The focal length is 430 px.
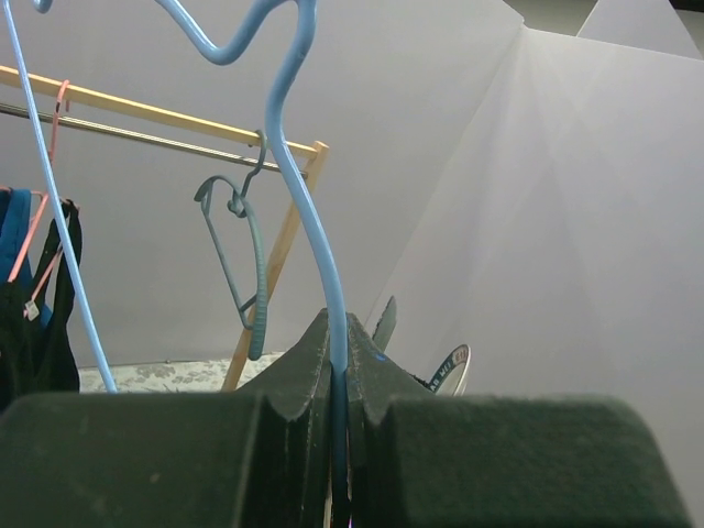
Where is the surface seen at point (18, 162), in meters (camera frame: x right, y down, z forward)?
(-0.493, -0.160, 0.646)

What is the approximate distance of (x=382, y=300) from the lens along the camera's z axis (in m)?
1.28

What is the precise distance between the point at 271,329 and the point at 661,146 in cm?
91.6

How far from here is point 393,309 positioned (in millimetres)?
702

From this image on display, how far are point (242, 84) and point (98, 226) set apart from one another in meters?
0.35

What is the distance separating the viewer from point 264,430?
3.5 centimetres

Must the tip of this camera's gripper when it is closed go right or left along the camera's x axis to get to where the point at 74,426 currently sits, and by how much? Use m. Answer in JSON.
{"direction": "left", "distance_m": 0.019}

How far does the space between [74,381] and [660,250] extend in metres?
0.94

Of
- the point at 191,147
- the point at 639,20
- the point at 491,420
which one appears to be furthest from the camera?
the point at 639,20

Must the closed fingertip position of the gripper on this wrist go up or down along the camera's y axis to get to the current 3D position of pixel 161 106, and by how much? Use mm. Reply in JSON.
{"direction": "up", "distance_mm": 280}

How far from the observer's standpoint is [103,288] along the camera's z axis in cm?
81.9

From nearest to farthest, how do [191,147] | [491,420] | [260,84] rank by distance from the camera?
[491,420], [191,147], [260,84]

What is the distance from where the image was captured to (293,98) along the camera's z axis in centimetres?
80.7

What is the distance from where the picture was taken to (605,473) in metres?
0.03

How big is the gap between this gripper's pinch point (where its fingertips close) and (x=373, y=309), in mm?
1158

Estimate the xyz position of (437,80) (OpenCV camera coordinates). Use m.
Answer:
(0.208, -0.415, 0.952)

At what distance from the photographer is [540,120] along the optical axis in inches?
36.58

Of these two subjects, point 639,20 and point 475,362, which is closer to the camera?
point 475,362

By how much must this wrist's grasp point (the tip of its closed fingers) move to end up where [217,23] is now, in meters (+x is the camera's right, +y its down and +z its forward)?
(-0.196, -0.401, 0.520)

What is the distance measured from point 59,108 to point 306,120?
51.6 centimetres

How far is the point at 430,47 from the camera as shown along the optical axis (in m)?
0.90

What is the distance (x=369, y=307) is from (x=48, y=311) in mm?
871

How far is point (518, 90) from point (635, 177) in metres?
0.33

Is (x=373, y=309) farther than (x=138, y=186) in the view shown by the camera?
Yes

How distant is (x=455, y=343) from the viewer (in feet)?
3.53

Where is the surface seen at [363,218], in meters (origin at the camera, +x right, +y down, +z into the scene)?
(0.050, -0.123, 1.074)

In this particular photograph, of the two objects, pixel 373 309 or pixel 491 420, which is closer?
pixel 491 420
